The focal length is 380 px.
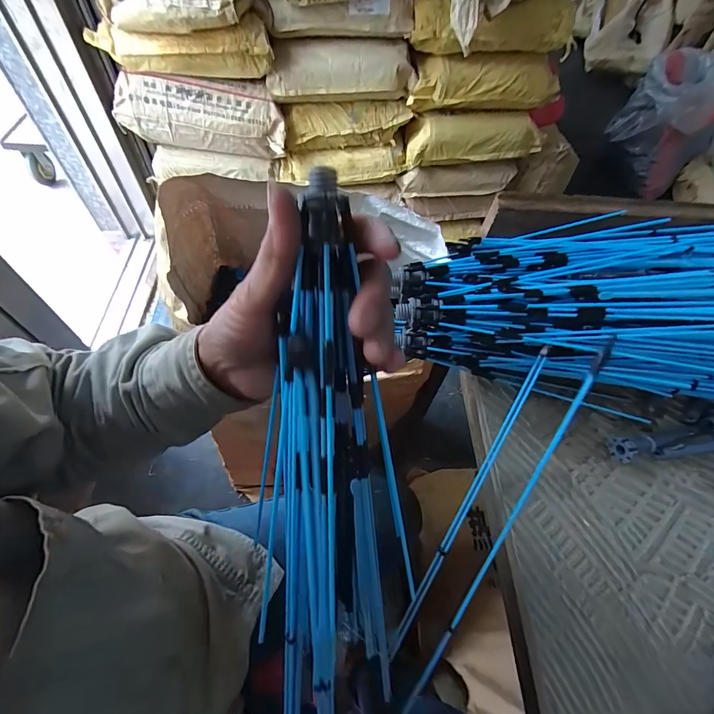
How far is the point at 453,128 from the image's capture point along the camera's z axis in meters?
1.146

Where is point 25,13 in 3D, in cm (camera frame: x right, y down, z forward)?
(-78.5, -81.2, 89.2)

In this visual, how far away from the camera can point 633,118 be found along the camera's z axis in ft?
5.510

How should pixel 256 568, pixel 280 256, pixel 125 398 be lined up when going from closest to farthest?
1. pixel 280 256
2. pixel 125 398
3. pixel 256 568

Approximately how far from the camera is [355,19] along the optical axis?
0.959 meters

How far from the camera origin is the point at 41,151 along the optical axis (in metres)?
1.475

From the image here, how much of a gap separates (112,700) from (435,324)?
0.294 m

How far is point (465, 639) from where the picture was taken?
2.339 ft

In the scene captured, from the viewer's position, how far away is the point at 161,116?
41.06 inches

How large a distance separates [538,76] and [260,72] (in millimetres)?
760

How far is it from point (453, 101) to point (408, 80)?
0.141 m

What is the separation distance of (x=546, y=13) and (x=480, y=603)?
140.4 centimetres

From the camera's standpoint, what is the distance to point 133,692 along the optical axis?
0.204 meters

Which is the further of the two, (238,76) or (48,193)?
(48,193)

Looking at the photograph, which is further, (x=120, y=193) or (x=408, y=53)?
(x=120, y=193)

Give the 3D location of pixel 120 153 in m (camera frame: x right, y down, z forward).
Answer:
(-0.732, -0.630, 1.169)

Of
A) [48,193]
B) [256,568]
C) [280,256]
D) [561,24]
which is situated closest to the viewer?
[280,256]

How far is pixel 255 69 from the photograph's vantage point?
3.254 ft

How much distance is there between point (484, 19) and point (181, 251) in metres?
0.919

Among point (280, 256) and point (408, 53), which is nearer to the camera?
point (280, 256)

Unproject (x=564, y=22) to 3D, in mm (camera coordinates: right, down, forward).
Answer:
(543, -876, 987)

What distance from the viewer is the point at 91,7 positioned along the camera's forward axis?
2.884 feet

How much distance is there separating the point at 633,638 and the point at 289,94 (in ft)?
4.160
